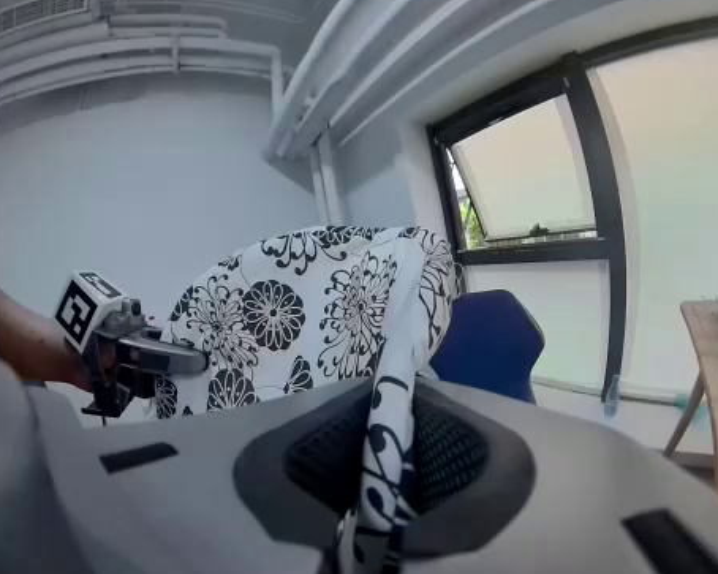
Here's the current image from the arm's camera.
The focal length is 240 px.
Point (427, 163) is at a depth of 113.7 cm.
The range from the camera to point (601, 244) is 64.3 cm.
Point (432, 81) has a depth from the camera of 78.5 cm.
The camera is separated from point (351, 211) by 158.1 cm.
Seen from the camera, point (410, 90) lies at a depth of 89.2 cm.
